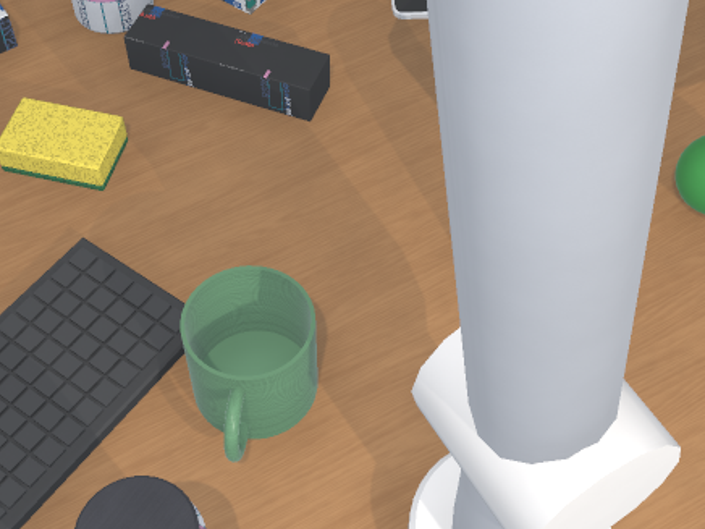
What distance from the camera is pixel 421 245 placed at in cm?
91.8

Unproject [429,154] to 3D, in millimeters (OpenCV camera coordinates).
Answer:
(65, -93, 972)

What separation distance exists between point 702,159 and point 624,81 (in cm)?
60.2

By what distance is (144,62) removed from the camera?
101.2cm

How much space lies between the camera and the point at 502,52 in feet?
1.035

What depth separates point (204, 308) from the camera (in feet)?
2.656

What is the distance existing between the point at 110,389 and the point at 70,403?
3.0cm

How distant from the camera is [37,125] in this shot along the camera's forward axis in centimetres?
94.8

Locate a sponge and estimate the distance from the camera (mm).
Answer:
[62,144], 936 mm

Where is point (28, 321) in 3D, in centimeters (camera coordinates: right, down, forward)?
(-24.3, 4.2, 85.6)

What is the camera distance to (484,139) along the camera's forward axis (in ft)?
1.164

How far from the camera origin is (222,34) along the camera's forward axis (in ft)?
3.269

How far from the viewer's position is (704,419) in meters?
0.830
